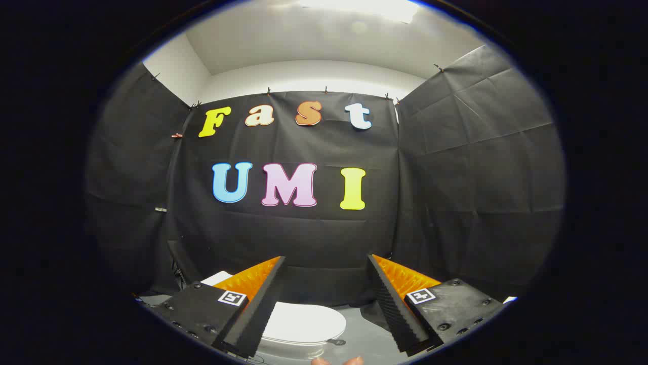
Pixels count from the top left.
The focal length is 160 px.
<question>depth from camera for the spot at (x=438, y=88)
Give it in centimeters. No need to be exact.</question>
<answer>It's roughly 68 cm from the lens.</answer>
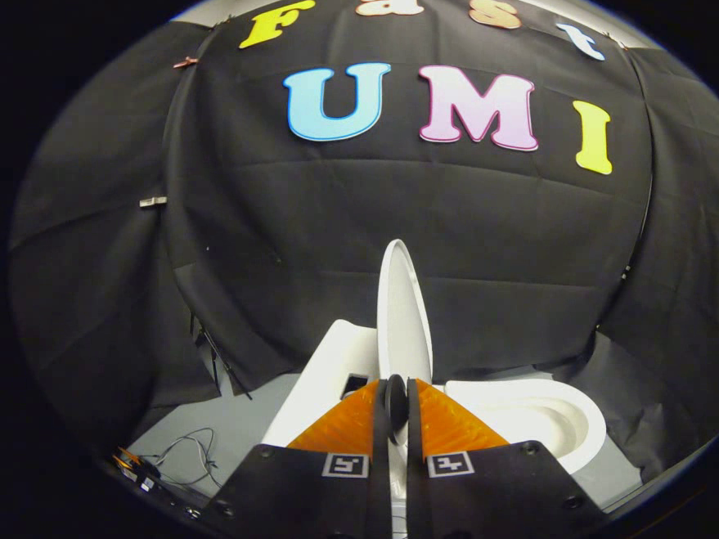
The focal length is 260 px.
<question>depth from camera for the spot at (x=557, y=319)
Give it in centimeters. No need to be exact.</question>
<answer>It's roughly 83 cm from the lens.</answer>
